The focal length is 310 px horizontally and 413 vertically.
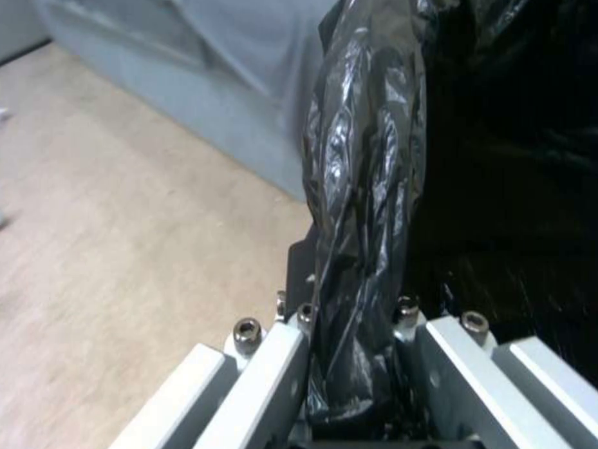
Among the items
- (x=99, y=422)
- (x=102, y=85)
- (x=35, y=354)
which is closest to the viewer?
(x=99, y=422)

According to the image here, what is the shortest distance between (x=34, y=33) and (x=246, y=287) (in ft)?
4.663

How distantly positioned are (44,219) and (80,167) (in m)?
0.144

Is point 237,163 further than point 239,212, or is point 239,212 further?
point 237,163

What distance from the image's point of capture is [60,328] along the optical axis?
1.764 feet

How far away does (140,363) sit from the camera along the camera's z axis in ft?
1.607

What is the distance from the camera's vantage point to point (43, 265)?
24.51 inches

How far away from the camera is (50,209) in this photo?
0.720 m

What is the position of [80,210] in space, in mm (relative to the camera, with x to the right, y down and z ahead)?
(-494, -23, 708)

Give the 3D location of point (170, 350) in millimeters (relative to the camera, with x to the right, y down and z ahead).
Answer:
(-202, 151, 498)

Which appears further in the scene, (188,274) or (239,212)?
(239,212)

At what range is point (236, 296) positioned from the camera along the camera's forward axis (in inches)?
21.43

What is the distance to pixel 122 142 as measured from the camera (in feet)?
2.781

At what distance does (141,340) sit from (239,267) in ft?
0.598

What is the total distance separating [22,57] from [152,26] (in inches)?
41.19

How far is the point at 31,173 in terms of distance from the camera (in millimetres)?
810

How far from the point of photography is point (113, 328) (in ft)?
1.737

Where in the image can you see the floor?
(26, 250)
